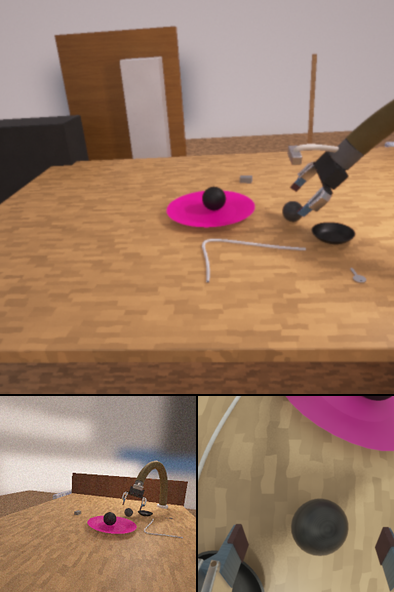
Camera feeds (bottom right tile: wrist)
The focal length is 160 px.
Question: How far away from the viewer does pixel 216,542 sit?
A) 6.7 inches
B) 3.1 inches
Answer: A

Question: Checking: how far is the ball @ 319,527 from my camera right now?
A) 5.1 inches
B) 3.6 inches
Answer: A

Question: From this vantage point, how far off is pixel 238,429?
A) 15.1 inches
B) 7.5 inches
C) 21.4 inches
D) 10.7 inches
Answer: B

